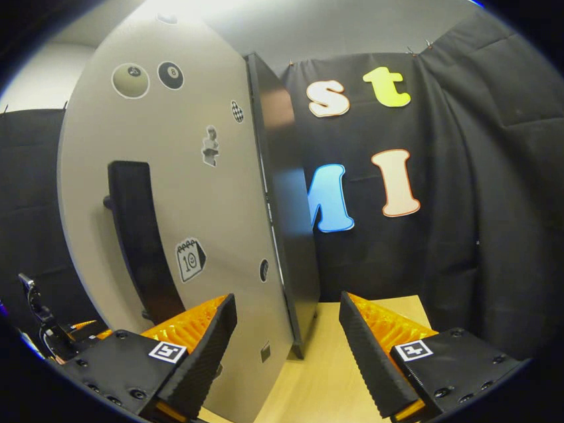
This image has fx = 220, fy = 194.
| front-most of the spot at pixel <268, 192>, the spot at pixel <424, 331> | spot at pixel <424, 331> |
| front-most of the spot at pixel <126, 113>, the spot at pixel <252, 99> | spot at pixel <126, 113> |
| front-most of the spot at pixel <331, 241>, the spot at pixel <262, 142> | spot at pixel <262, 142> |
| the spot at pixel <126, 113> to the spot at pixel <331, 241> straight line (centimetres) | 84.1 |
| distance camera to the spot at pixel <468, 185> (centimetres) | 58.8 |
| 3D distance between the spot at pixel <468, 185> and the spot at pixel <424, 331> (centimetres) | 84.6 |
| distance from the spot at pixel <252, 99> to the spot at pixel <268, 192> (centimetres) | 22.4 |
